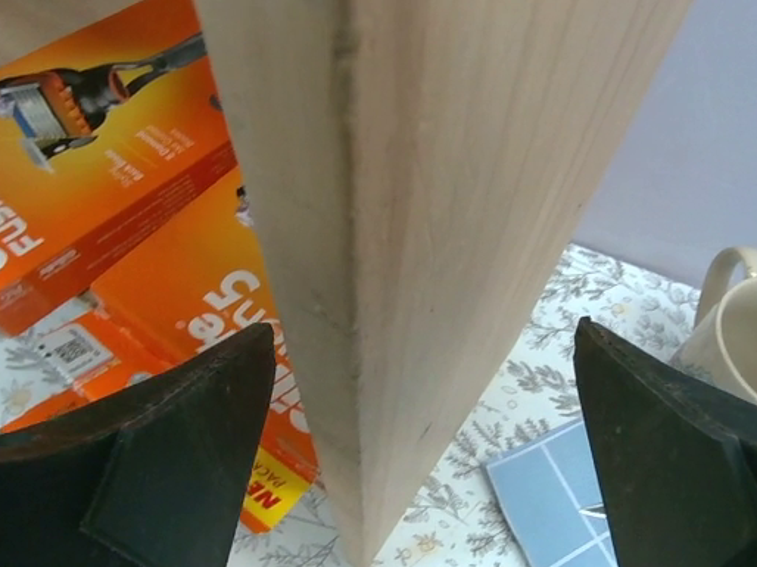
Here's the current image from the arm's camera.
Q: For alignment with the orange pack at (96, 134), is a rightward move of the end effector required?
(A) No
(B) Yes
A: A
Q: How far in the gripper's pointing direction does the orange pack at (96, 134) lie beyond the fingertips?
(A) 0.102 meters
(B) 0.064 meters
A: A
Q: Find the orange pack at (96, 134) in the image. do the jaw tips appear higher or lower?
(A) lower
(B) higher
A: A
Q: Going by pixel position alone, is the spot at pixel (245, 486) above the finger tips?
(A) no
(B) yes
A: A
